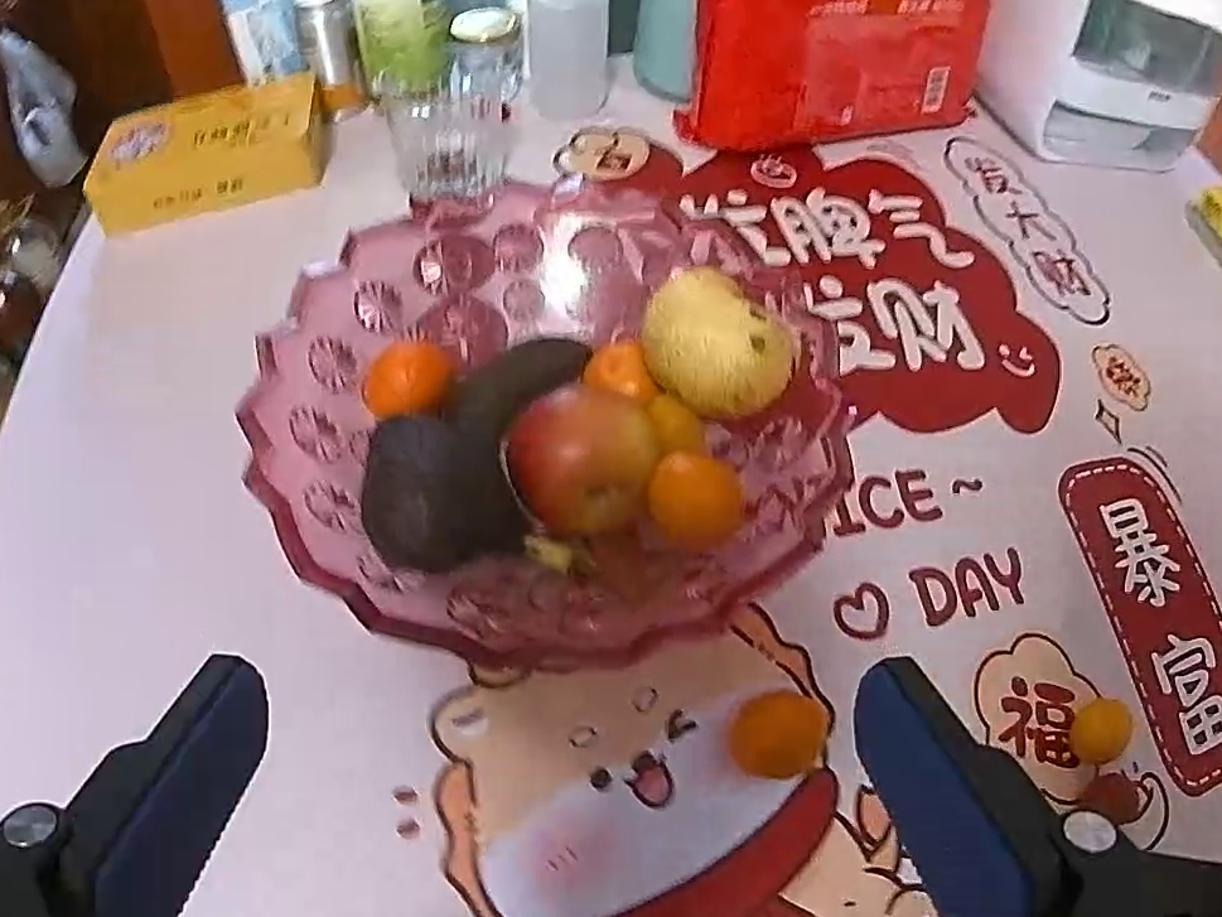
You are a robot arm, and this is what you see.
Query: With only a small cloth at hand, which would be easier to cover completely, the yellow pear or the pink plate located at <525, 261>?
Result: the yellow pear
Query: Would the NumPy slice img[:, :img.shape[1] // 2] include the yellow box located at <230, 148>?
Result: yes
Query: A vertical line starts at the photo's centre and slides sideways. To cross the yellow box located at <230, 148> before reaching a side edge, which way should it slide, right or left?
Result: left
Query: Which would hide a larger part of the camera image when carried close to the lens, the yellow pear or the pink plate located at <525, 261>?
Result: the pink plate
